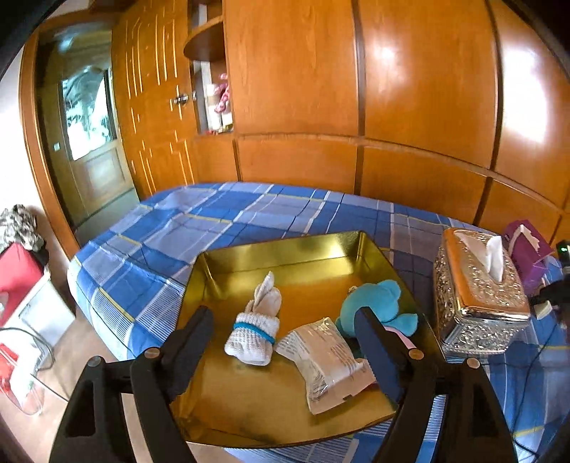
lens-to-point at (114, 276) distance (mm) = 364
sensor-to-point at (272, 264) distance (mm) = 363
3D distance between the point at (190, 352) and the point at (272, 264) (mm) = 283
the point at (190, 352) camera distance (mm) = 82
